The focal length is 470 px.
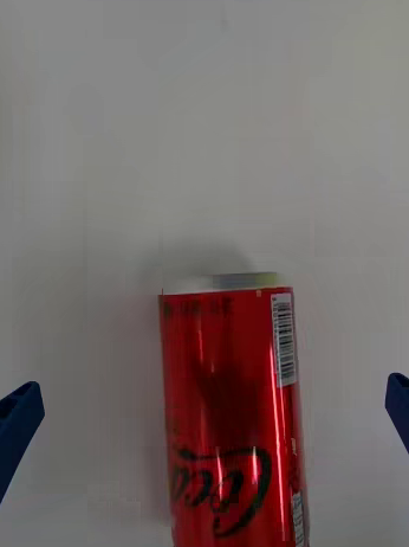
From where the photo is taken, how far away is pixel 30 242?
190 mm

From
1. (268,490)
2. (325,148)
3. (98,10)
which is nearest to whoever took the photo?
(268,490)

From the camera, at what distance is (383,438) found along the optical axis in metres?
0.222

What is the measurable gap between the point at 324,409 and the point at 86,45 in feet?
0.644

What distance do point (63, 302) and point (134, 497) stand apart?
0.281ft

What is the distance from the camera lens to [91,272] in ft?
0.643

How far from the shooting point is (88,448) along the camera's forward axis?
19.1cm

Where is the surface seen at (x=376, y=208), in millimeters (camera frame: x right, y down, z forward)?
(88, -33, 234)

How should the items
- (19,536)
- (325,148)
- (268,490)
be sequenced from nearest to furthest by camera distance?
1. (268,490)
2. (19,536)
3. (325,148)

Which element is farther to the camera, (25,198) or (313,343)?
(313,343)

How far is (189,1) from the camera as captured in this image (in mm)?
217

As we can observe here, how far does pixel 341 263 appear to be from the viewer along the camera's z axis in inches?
8.90

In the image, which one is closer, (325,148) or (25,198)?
(25,198)

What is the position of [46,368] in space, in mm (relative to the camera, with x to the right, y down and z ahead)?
(-63, 38, 189)

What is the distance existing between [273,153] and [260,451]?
136 millimetres

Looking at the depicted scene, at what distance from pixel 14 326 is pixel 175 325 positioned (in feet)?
0.221

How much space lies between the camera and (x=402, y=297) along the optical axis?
232 mm

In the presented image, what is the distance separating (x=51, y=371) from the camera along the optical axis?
0.189m

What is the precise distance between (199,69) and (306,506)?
19.1 cm

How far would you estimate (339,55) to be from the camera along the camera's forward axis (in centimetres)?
23.7

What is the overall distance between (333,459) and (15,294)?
0.520 feet

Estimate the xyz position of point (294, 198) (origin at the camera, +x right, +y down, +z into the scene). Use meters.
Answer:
(0.044, -0.036, 0.223)

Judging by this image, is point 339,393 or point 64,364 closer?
point 64,364
